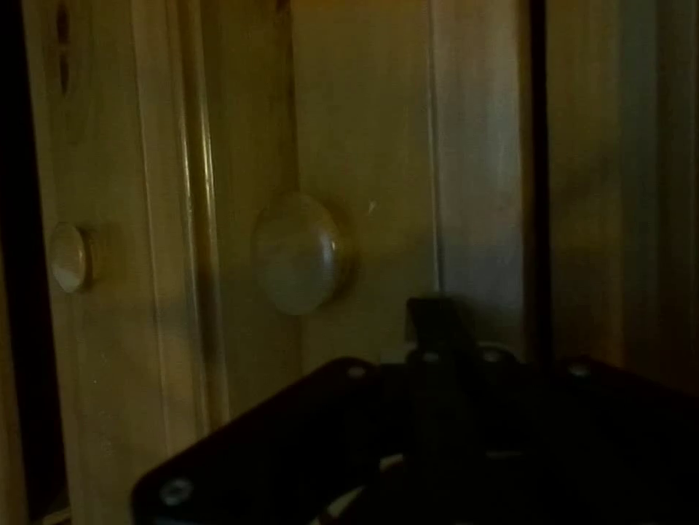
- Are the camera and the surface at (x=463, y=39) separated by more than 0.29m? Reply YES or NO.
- NO
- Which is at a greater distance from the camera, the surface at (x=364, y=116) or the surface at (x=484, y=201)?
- the surface at (x=364, y=116)
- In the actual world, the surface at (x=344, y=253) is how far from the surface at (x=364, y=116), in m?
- 0.051m
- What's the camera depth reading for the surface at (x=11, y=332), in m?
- 0.448m
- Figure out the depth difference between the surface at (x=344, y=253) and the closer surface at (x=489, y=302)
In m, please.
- 0.034m
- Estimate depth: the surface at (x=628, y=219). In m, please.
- 0.151m
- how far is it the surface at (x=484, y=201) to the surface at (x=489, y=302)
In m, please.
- 0.032m
